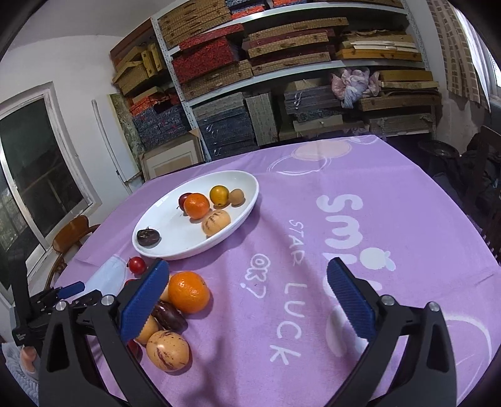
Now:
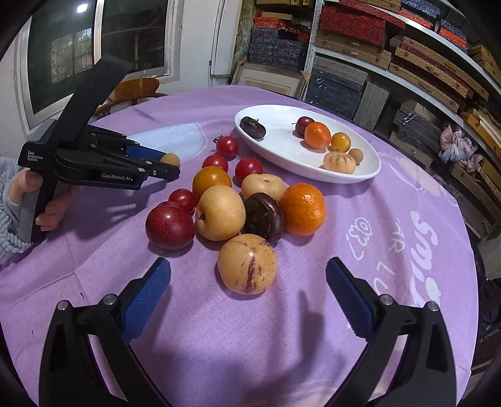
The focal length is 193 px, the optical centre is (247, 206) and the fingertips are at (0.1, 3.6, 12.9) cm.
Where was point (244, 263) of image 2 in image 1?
[155, 354]
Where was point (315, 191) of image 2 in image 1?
[186, 274]
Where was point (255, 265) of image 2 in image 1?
[161, 352]
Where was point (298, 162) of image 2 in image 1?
[179, 251]
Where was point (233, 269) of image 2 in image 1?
[153, 359]
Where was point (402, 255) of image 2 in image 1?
[305, 263]
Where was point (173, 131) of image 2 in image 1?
[104, 271]
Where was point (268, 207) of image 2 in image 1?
[158, 309]
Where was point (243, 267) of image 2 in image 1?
[156, 356]
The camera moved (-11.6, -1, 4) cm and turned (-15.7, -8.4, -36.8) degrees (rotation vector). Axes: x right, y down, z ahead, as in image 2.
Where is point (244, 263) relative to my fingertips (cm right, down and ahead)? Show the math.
Same point in image 1: (155, 354)
Lens distortion: too large to triangulate
Depth ≈ 12.2 cm
Right of the camera ≈ -0.2 cm
Down from the camera ≈ 3.8 cm
From the fingertips = (right, down, depth) - fingertips = (-0.2, 3.8, 12.2) - (0.1, 3.6, 12.9) = (-0.3, 0.2, -0.7) cm
Between the fingers? yes
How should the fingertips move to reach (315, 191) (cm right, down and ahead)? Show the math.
Same point in image 1: (186, 274)
Lens distortion: too large to triangulate
Depth ≈ 16.5 cm
Right of the camera ≈ 6.1 cm
Down from the camera ≈ -1.3 cm
From the fingertips = (right, down, depth) - fingertips = (6.1, -1.3, 16.5) - (0.1, 3.6, 12.9) = (6.0, -4.9, 3.6) cm
Between the fingers? no
